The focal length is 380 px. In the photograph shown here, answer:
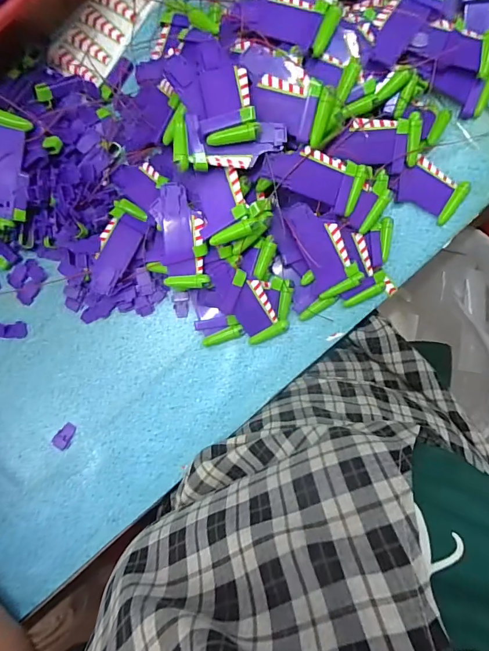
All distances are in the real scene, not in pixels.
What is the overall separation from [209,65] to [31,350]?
0.317 meters

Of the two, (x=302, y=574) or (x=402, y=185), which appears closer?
(x=302, y=574)

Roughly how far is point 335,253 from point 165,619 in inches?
11.50

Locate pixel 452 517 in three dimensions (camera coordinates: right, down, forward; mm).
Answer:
(110, 102, 201)

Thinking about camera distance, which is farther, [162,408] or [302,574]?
[162,408]

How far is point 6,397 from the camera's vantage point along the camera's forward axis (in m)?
0.393

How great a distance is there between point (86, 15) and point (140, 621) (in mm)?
510

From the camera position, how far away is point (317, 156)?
0.322 metres

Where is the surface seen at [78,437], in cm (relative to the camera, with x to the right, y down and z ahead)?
(-17.1, 11.6, 39.1)

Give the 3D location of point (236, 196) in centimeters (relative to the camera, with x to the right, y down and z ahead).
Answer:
(-0.7, -10.8, 31.9)

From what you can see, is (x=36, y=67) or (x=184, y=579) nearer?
(x=184, y=579)

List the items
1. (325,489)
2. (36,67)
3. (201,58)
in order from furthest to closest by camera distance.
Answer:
(36,67) → (201,58) → (325,489)

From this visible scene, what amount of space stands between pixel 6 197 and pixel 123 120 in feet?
0.439

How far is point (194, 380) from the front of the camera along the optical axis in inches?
15.16

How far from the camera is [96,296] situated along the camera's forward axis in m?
0.380

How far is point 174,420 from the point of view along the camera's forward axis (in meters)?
0.387

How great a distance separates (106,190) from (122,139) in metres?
0.054

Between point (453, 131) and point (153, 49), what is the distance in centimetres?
30.3

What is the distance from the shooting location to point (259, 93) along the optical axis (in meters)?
0.310

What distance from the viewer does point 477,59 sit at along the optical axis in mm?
344

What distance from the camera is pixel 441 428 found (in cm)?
35.5

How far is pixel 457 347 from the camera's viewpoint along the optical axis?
740 mm

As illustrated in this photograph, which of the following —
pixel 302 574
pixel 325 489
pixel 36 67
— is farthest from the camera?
pixel 36 67
